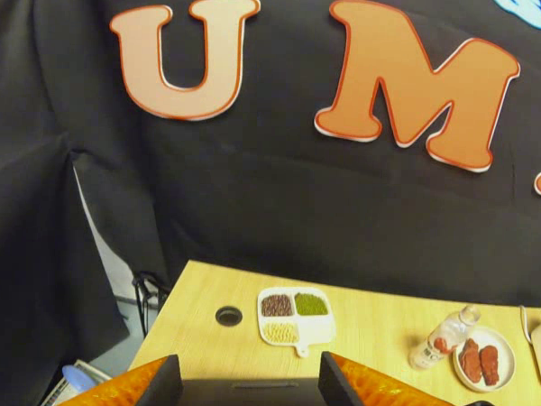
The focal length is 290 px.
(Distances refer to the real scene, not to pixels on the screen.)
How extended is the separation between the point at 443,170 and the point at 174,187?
608 mm

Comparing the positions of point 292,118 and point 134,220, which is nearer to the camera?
point 292,118

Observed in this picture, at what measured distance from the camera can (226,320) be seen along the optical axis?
1.760ft

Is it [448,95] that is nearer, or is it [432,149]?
[448,95]

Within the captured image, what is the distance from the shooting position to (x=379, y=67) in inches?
16.55

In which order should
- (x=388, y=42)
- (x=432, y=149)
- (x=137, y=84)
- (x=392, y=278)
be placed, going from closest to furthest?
(x=388, y=42)
(x=432, y=149)
(x=137, y=84)
(x=392, y=278)

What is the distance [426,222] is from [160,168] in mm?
627

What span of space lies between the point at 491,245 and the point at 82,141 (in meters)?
1.074

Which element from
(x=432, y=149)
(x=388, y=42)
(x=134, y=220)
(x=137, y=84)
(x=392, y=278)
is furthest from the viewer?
(x=134, y=220)

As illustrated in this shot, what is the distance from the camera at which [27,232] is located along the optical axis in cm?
54.1

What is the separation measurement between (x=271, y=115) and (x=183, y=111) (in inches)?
7.53

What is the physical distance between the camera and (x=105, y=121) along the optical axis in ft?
2.077

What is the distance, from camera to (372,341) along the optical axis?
0.515 meters

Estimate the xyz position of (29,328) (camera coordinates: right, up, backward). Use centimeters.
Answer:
(-68.0, -38.2, -52.5)

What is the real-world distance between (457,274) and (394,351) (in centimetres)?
27.1

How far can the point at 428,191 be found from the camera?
0.510 meters

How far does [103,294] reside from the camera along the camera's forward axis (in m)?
0.918

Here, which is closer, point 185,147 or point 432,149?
point 432,149

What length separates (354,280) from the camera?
0.694 metres

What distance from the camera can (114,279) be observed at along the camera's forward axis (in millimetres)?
1006

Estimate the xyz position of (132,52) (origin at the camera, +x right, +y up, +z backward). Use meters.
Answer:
(-0.286, 0.389, -0.504)

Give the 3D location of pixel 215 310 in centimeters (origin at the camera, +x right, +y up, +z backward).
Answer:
(-11.5, -25.6, -55.8)

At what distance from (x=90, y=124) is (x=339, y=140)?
2.021 feet
